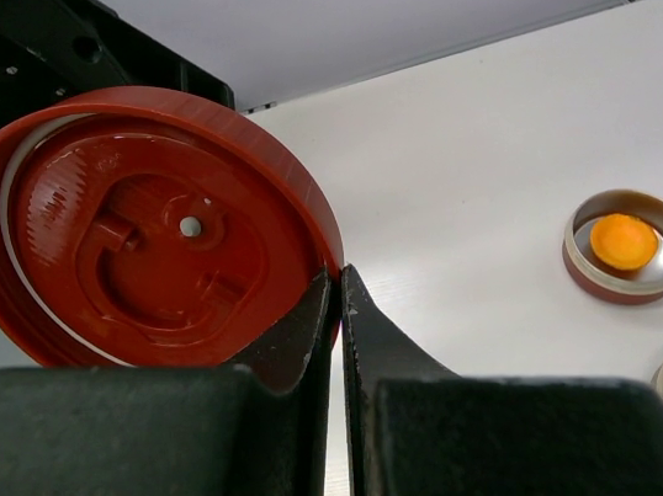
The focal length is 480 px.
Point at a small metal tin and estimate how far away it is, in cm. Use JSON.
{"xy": [640, 286], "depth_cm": 45.1}
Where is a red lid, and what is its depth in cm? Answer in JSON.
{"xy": [139, 229], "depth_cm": 15.2}
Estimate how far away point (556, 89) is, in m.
0.668
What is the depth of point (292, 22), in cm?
74.1
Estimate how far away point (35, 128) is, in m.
0.135
